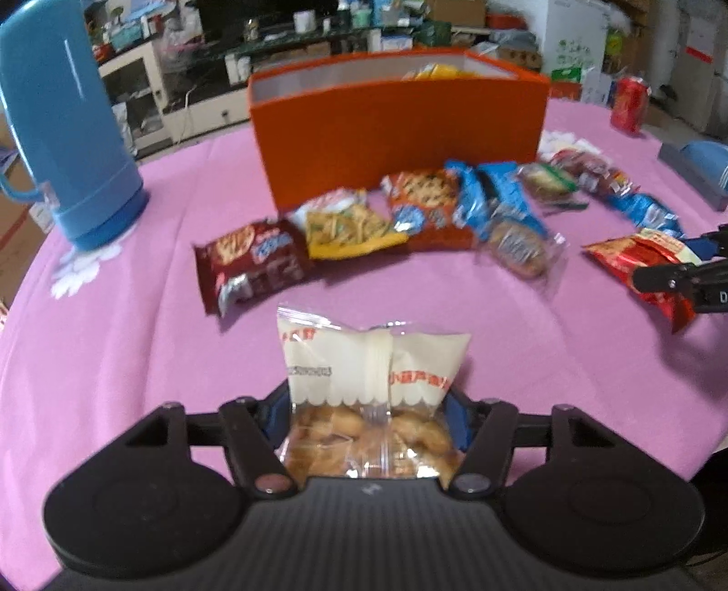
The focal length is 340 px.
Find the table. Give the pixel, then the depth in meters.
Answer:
(137, 346), 0.202 meters

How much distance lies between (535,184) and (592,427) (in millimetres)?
255

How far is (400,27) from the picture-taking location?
3.902 ft

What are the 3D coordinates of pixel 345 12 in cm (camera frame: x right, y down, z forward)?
(-13.7, -135.7, 114.8)

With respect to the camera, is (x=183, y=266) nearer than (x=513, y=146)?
Yes

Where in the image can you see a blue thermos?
(68, 127)

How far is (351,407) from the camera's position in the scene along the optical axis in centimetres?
12.8

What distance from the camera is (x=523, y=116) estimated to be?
0.899ft

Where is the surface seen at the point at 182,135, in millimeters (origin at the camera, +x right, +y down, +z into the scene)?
(-880, -766, 1237)

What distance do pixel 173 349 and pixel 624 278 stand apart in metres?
0.328

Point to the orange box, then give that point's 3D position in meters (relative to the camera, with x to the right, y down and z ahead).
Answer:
(401, 132), at (0.022, -0.142, 0.258)

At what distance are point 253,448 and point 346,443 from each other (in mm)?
58

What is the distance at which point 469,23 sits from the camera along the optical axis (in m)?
1.248

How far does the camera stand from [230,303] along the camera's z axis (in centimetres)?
20.8

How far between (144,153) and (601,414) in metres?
1.843

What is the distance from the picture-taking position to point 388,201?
257 mm

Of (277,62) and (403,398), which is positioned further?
(277,62)

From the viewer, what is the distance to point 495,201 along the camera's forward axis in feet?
0.812

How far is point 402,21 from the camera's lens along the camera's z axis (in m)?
1.163

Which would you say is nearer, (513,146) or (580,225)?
(580,225)
